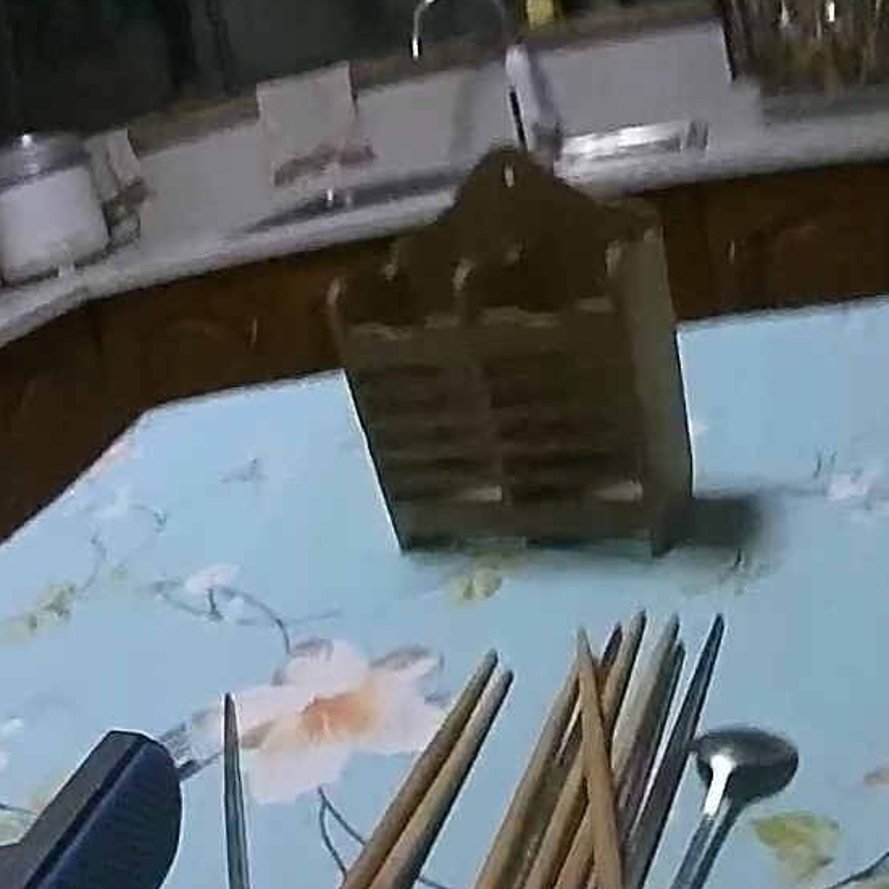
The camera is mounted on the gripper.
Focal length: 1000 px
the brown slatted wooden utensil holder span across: 15.8 centimetres
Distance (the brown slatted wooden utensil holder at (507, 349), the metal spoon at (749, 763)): 21.4 centimetres
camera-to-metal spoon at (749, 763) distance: 30.9 centimetres
